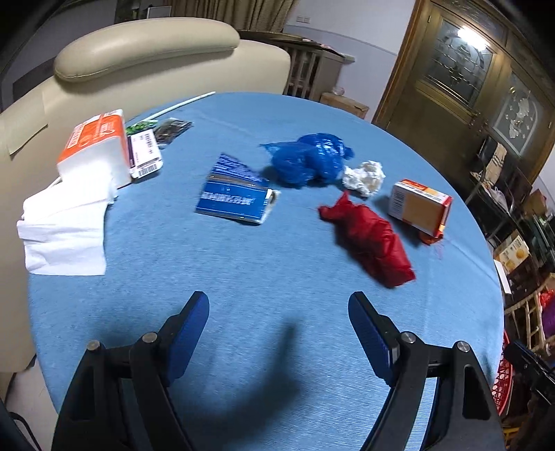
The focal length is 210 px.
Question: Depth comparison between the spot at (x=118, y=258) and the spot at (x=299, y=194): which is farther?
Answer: The spot at (x=299, y=194) is further away.

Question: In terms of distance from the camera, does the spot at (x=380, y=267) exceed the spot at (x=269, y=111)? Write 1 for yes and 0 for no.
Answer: 0

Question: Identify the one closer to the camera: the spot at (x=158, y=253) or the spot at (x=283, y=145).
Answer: The spot at (x=158, y=253) is the nearer one.

